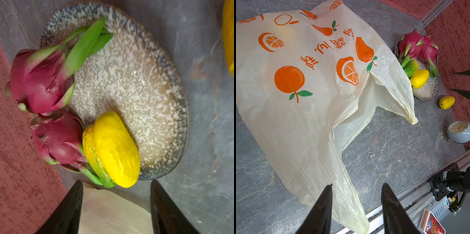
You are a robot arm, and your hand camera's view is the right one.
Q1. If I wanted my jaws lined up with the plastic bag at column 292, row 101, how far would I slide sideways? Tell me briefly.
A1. Looks like 9.0 centimeters left.

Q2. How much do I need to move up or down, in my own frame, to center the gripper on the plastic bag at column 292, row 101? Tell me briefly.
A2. It's 2.2 centimeters up.

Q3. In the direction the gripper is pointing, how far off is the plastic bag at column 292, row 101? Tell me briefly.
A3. 11.1 centimeters ahead.

